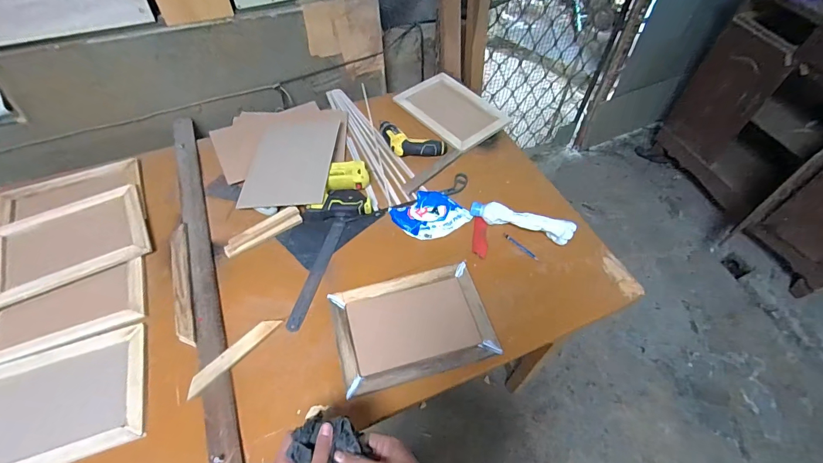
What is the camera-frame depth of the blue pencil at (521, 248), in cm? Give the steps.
Edge pixels: (504, 234), (537, 259)
Actual size across the line of sight ~ 9.2 cm
Size in pixels = sqrt((537 - 504)**2 + (259 - 234)**2) = 41 px
Focal length ~ 390 px
Distance = focal length * actual size / size in pixels = 390 * 9.2 / 41 = 87.5 cm
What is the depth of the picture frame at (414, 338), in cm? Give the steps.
Edge pixels: (336, 346), (484, 306)
Actual size across the line of sight ~ 30.4 cm
Size in pixels = sqrt((484 - 336)**2 + (346 - 306)**2) = 153 px
Distance = focal length * actual size / size in pixels = 390 * 30.4 / 153 = 77.5 cm
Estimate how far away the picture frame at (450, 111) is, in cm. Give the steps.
Edge pixels: (393, 98), (509, 122)
Actual size across the line of sight ~ 35.0 cm
Size in pixels = sqrt((509 - 393)**2 + (122 - 98)**2) = 118 px
Distance = focal length * actual size / size in pixels = 390 * 35.0 / 118 = 115.7 cm
